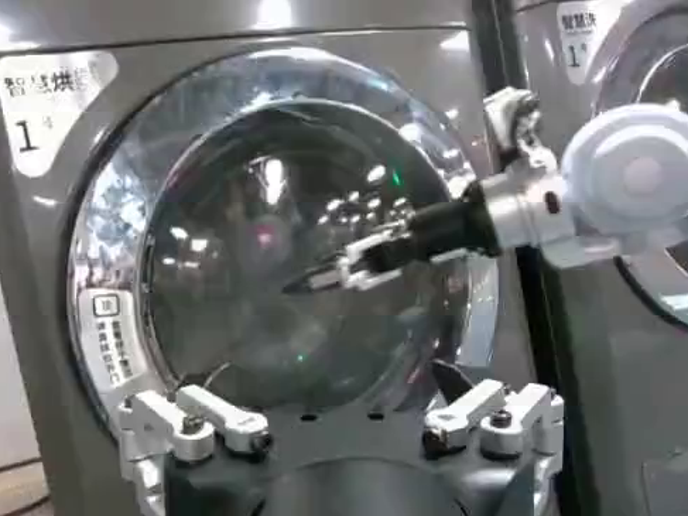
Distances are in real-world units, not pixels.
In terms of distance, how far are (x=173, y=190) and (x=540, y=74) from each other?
556mm

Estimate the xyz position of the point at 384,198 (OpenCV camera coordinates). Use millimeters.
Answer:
(53, -79, 627)

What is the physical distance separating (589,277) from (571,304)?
0.050 meters

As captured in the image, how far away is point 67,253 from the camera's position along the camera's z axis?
473mm

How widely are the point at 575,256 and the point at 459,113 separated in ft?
1.149

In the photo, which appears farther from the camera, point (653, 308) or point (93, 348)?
point (653, 308)

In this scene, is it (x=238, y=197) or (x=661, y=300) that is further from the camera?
(x=661, y=300)

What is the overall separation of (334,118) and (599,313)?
50.9cm

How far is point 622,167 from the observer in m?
0.341

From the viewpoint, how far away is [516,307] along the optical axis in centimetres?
71.9

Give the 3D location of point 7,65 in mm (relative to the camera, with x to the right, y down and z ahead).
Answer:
(-346, -198, 452)

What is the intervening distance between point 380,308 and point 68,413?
1.290 ft

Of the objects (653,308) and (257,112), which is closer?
(257,112)

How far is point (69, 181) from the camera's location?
47.2 cm

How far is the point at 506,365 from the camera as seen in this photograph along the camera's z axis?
2.324 feet

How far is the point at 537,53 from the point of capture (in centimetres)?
70.8

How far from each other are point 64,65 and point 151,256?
219 millimetres

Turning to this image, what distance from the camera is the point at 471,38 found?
68.4 centimetres

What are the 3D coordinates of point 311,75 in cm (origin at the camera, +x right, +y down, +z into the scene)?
(-4.0, -22.1, 56.3)

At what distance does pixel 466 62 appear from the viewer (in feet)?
2.219

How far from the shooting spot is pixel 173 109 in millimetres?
502
